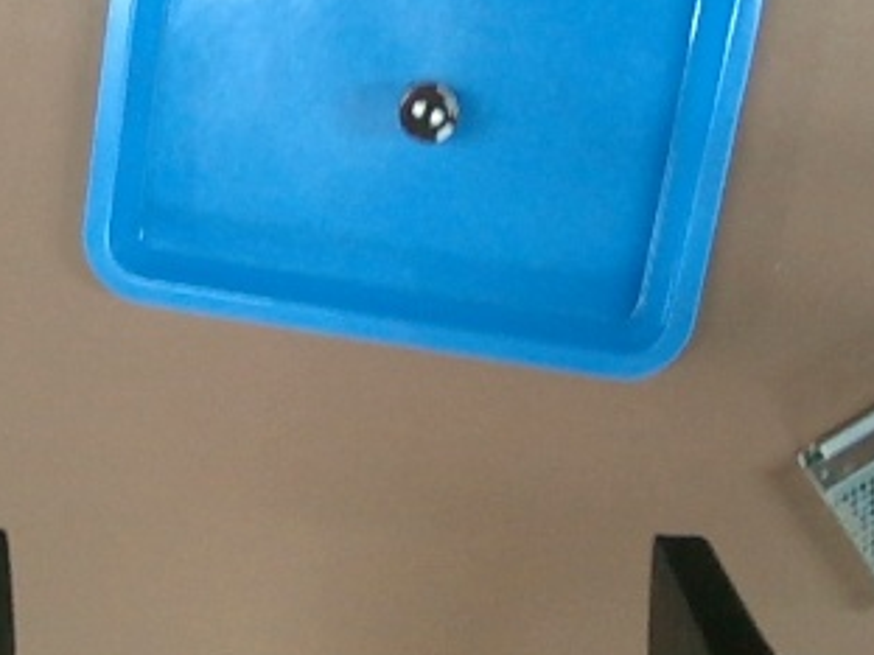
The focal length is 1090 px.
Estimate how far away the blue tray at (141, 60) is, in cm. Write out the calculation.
Real size: about 33.5 cm
Edges: (103, 41), (731, 143)
Size in pixels = sqrt((731 - 103)^2 + (143 - 41)^2) = 636 px
Depth = focal length * real size / size in pixels = 1090 * 33.5 / 636 = 57.4 cm
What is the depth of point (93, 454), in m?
0.634
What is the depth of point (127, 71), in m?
0.572
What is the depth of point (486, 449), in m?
0.633
